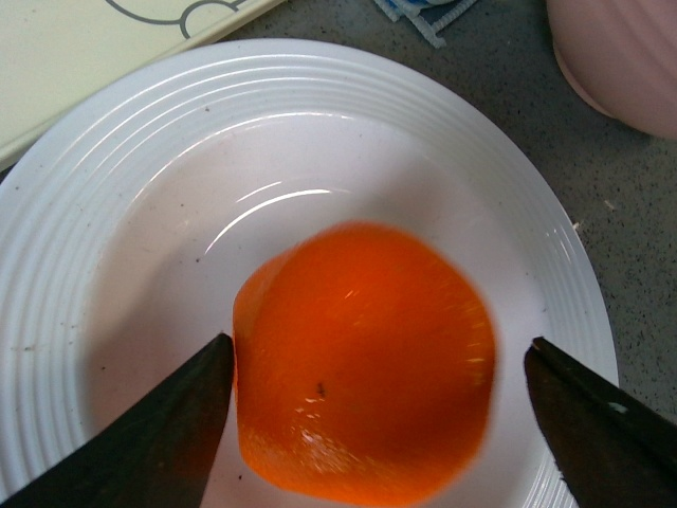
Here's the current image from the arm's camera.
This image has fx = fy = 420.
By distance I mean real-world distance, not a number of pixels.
distance from the point at 254,107 to the point at 541,372 is roughly 0.118 m
The camera is separated from the point at 176,356 by 0.132 m.
Between the point at 254,107 and the point at 545,217, the nearer to the camera turns out to be the point at 254,107.
The distance between the camera and the point at 493,245 comes out to 0.171 m.
The point at 590,326 lies at roughly 0.166 m from the camera.
The depth of the point at 374,78 is 0.163 m.
The real-world distance between the point at 590,326 and the point at 176,356 is approximately 0.155 m.
